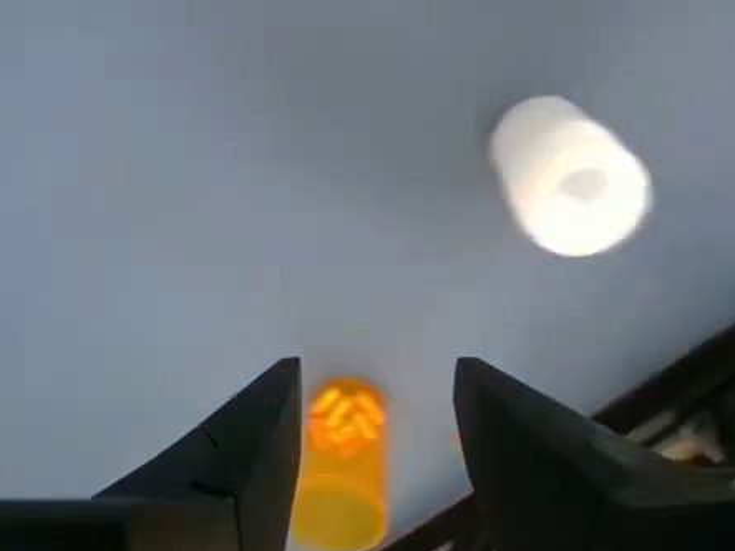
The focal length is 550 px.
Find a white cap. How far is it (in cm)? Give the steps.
Position in the image: (573, 175)
Endpoints: (519, 223), (609, 132)
Apparent size = √((609 − 519)² + (223 − 132)²) = 128 px
Physical size ≈ 3.3 cm
Depth = focal length × physical size ÷ apparent size = 550 × 3.3 ÷ 128 = 14.2 cm
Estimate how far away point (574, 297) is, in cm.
21.9
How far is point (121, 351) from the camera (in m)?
0.261
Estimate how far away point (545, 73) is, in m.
0.181
